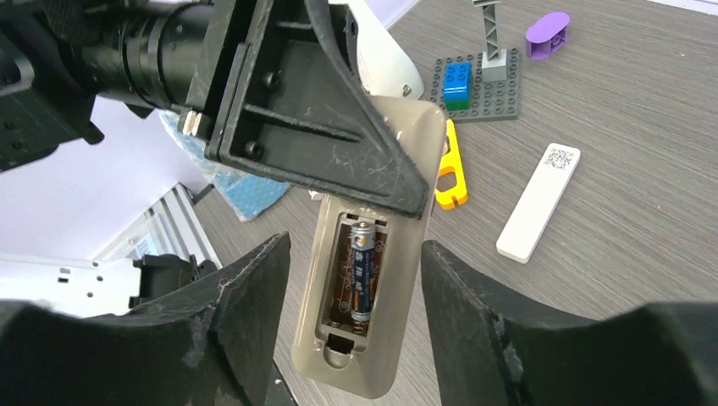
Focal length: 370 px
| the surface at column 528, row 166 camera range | 45.5 centimeters |
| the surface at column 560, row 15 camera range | 50.3 centimeters |
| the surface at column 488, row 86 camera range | 52.2 centimeters |
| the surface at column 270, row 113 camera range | 14.5 centimeters |
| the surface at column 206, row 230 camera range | 62.0 centimeters |
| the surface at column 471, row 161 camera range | 48.9 centimeters |
